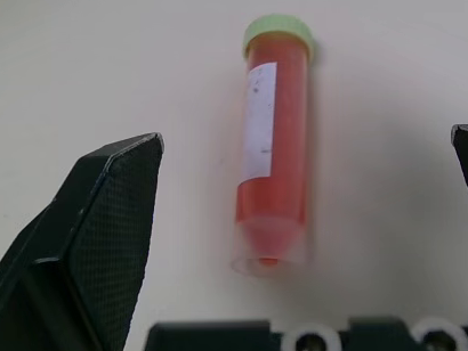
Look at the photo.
the red tube breadth: 2.4cm.
